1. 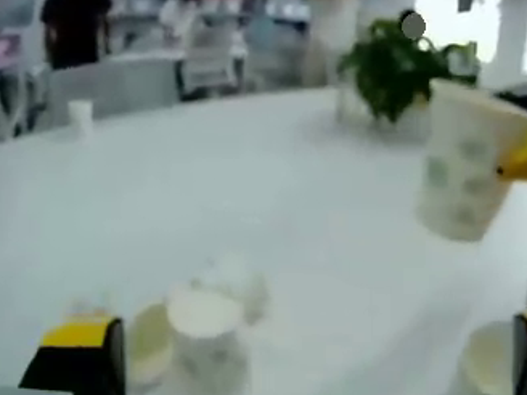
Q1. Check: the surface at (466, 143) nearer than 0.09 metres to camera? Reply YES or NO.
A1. NO

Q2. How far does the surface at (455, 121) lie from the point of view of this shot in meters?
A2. 0.164 metres

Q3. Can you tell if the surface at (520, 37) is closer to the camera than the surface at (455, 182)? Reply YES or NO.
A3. NO

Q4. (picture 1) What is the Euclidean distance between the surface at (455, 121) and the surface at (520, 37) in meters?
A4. 6.100 metres

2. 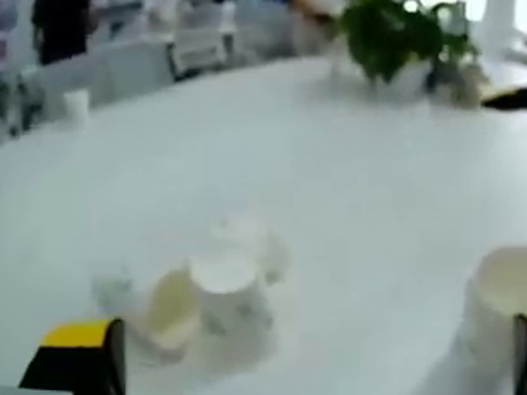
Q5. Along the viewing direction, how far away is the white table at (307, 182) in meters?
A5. 0.550 metres

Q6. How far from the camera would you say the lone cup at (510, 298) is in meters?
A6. 0.184 metres

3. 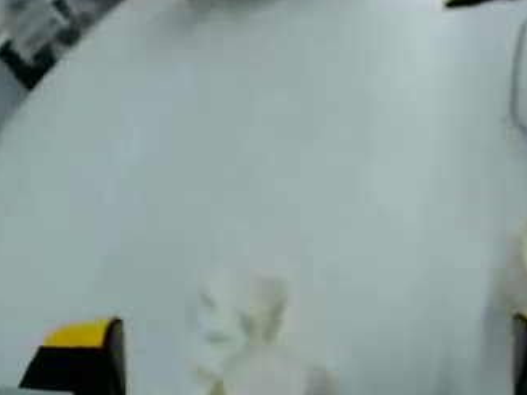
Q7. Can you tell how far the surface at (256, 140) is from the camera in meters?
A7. 0.459 metres

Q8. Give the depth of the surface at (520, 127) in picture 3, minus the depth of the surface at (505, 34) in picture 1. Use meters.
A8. -3.823 metres

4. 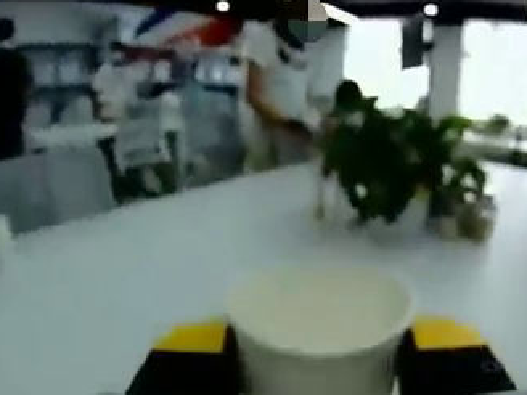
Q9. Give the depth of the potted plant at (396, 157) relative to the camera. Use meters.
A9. 0.683 metres

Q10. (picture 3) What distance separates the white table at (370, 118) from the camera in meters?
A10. 0.426 metres

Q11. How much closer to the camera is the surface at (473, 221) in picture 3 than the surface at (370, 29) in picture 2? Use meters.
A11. 0.556 metres

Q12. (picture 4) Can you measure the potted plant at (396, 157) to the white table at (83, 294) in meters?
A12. 0.662 metres

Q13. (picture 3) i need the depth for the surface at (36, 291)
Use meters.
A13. 0.427 metres

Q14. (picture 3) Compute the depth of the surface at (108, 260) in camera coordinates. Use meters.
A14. 0.418 metres

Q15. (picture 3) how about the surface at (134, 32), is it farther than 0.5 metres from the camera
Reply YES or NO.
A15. YES

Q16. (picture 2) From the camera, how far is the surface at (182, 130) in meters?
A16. 0.793 metres

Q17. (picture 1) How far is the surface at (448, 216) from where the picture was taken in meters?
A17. 0.189 metres

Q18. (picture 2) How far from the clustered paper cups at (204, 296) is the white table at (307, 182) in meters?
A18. 0.339 metres

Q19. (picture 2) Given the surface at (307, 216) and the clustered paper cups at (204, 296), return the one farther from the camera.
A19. The surface at (307, 216)

